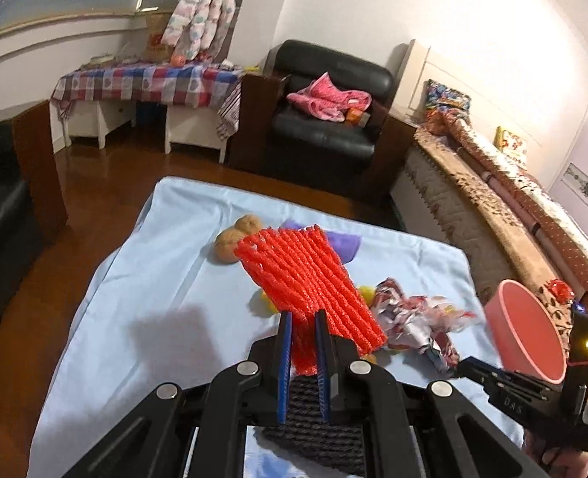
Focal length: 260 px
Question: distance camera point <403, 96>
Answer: Approximately 157.3 cm.

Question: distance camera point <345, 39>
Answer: Approximately 145.8 cm.

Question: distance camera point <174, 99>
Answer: Approximately 114.6 cm.

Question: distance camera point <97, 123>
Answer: Approximately 122.2 cm.

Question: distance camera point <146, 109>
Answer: Approximately 158.0 cm.

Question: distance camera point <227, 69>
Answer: Approximately 117.7 cm.

